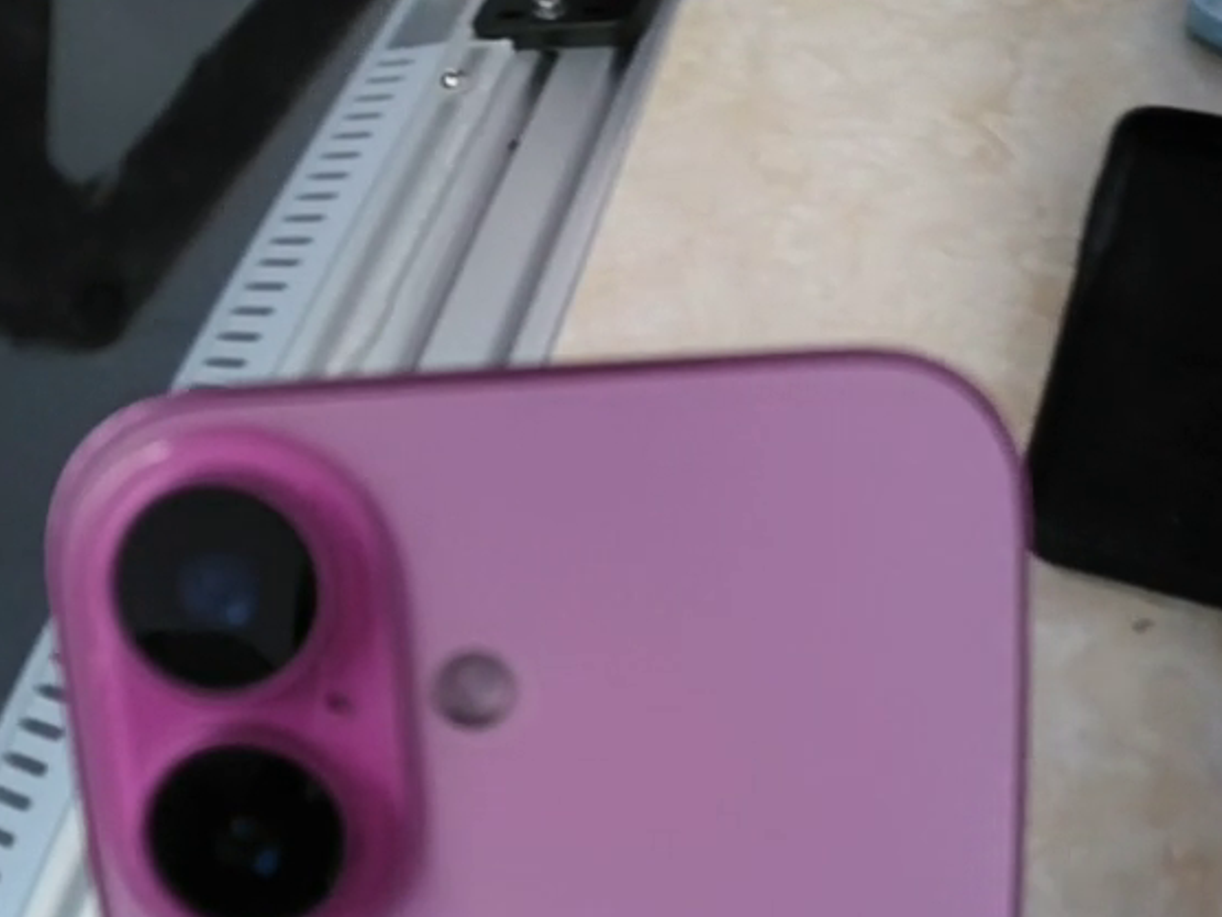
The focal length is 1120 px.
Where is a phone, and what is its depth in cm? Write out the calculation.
Pixel: (623, 667)
Edge pixels: (64, 661), (1023, 661)
Span in the image = 1023 - 64 = 959 px
Physical span: about 6.8 cm
Distance = focal length * physical span / span in the image = 1120 * 6.8 / 959 = 7.9 cm
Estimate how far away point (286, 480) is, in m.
0.071
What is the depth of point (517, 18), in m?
0.418
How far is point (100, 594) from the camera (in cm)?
7.2
